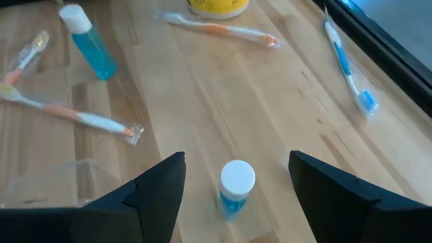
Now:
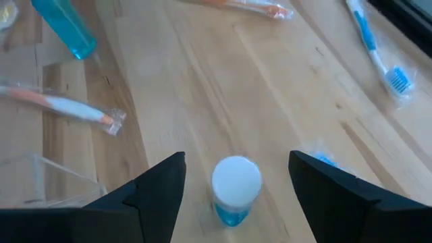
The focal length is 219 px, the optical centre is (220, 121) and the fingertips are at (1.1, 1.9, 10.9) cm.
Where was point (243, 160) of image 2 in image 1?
[243, 163]
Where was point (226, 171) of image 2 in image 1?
[231, 171]
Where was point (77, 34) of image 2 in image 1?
[102, 59]
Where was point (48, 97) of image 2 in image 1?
[78, 112]
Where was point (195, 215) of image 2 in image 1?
[203, 212]
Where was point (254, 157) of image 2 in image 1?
[251, 162]
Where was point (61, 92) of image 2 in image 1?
[89, 108]
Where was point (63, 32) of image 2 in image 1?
[92, 59]
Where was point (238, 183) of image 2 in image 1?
[239, 179]
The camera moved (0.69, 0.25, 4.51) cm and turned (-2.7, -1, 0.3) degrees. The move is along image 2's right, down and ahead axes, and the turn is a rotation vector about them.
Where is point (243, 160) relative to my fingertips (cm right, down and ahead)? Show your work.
In image 1: (243, 163)
Lens distortion: small
Without the rotation = (243, 163) rotated by (2.7, 1, -0.3) degrees = (247, 152)
Shift in y = 152 - 160 = -8 px, too small to triangulate
Depth ~ 9.8 cm
Right of the camera = (x - centre x) * depth / focal length = (243 - 220) * 9.8 / 219 = 1.0 cm
Down from the camera = (y - centre y) * depth / focal length = (160 - 121) * 9.8 / 219 = 1.7 cm
From the fingertips = (right, down, depth) - fingertips = (1.0, 1.7, 9.8) - (1.1, 1.9, 10.9) = (-0.1, -0.2, -1.1) cm
Would the fingertips close on that exact spot? yes
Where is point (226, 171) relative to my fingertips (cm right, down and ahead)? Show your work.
In image 1: (231, 171)
Lens distortion: small, but the shift is too small to rely on once the turn is undone
Depth ~ 9.6 cm
Right of the camera = (x - centre x) * depth / focal length = (226 - 220) * 9.6 / 219 = 0.3 cm
Down from the camera = (y - centre y) * depth / focal length = (171 - 121) * 9.6 / 219 = 2.2 cm
From the fingertips = (right, down, depth) - fingertips = (0.3, 2.2, 9.6) - (1.1, 1.9, 10.9) = (-0.8, 0.3, -1.3) cm
Would the fingertips close on that exact spot? yes
